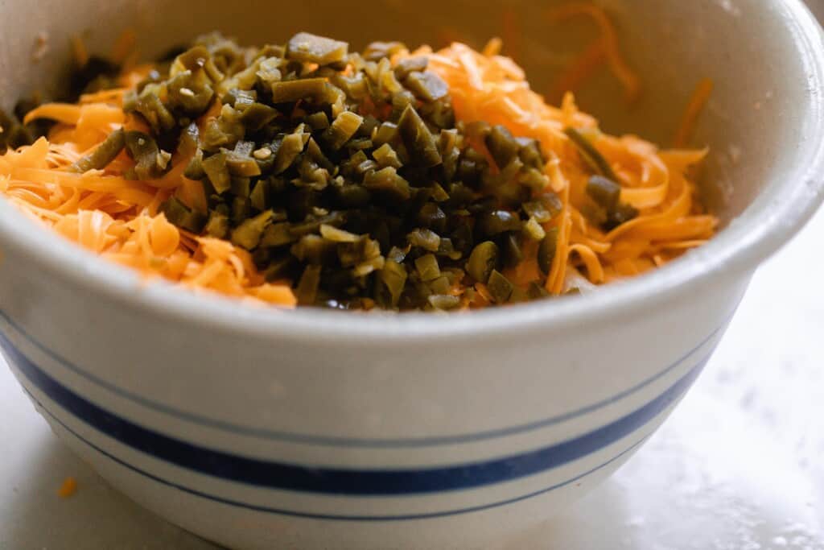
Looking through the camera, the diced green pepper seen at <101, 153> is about 14.0 in away.
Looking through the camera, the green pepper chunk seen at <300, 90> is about 14.0 in away.
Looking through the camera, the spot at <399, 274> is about 13.1 in away.
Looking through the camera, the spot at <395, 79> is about 14.8 in away.
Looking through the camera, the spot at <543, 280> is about 14.2 in away.
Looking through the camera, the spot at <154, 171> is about 13.7 in away.
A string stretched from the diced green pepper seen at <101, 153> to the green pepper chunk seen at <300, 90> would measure 2.1 in.
